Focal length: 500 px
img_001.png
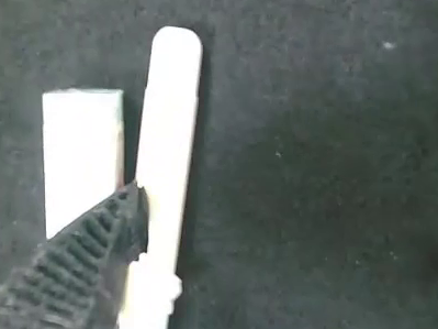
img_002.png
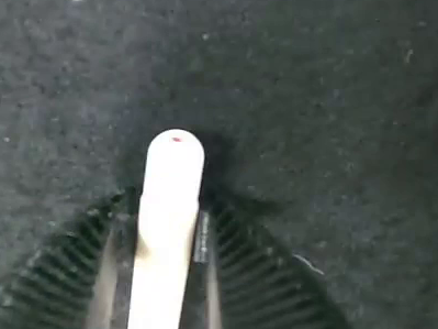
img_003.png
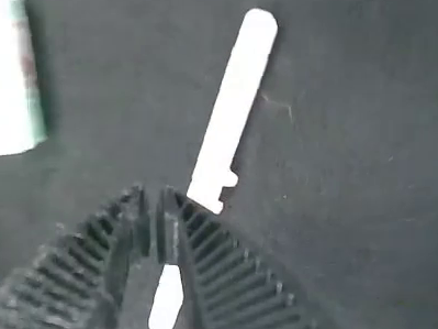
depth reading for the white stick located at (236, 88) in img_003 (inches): 7.9
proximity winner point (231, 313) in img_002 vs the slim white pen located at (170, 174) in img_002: point (231, 313) in img_002
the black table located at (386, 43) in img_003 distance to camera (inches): 7.7
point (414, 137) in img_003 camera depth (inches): 8.1
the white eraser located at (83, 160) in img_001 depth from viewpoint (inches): 4.7
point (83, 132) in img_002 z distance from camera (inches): 4.9
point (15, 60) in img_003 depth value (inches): 7.3
